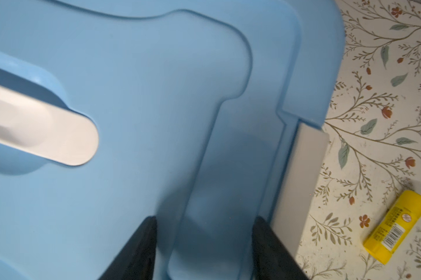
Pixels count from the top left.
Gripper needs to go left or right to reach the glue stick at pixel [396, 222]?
right

